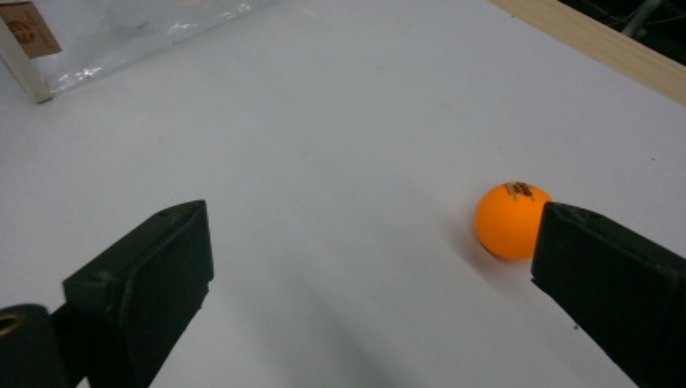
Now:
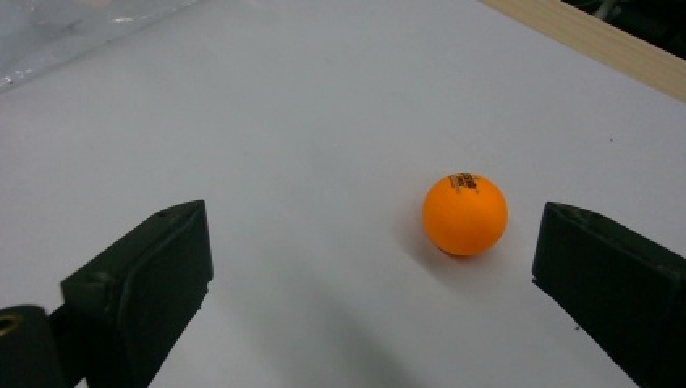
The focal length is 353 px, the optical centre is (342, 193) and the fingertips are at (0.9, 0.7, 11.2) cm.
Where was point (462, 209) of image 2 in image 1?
[517, 215]
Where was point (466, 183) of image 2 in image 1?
[522, 191]
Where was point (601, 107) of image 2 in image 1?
[642, 127]
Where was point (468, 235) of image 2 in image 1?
[522, 240]
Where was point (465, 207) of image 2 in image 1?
[519, 214]
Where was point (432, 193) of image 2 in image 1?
[486, 199]
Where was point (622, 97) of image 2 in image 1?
[663, 119]
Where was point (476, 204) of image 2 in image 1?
[531, 211]
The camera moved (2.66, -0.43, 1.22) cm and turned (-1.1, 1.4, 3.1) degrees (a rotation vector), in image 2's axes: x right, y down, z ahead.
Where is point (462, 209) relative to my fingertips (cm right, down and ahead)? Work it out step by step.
In image 1: (517, 215)
Lens distortion: small
Without the rotation = (517, 215) rotated by (1.1, -1.4, -3.1) degrees = (507, 199)
Parallax in x = 507 − 462 = 45 px
Pixels from centre = 507 − 342 = 165 px
Depth = (focal length × move right − pixels from centre × move ahead) ÷ parallax = (353 × 2.66 − 165 × 1.22) ÷ 45 = (938.98 − 201.3) ÷ 45 = 737.68 ÷ 45 = 16.4 cm
Right of the camera = (x − centre x) × depth ÷ focal length = (462 − 342) × 16.4 ÷ 353 = 5.6 cm
Down from the camera = (y − centre y) × depth ÷ focal length = (209 − 193) × 16.4 ÷ 353 = 0.7 cm
From the fingertips = (right, down, depth) − fingertips = (5.6, 0.7, 16.4) − (0.9, 0.7, 11.2) = (4.7, 0.0, 5.2) cm
Between the fingers? no
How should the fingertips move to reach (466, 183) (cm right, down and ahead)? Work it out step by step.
In image 1: (522, 191)
Lens distortion: small
Without the rotation = (522, 191) rotated by (1.1, -1.4, -3.1) degrees = (511, 175)
Parallax in x = 511 − 466 = 45 px
Pixels from centre = 511 − 342 = 169 px
Depth = (focal length × move right − pixels from centre × move ahead) ÷ parallax = (353 × 2.66 − 169 × 1.22) ÷ 45 = (938.98 − 206.18) ÷ 45 = 732.8 ÷ 45 = 16.3 cm
Right of the camera = (x − centre x) × depth ÷ focal length = (466 − 342) × 16.3 ÷ 353 = 5.7 cm
Down from the camera = (y − centre y) × depth ÷ focal length = (183 − 193) × 16.3 ÷ 353 = -0.5 cm
From the fingertips = (right, down, depth) − fingertips = (5.7, -0.5, 16.3) − (0.9, 0.7, 11.2) = (4.8, -1.2, 5.1) cm
Between the fingers? no
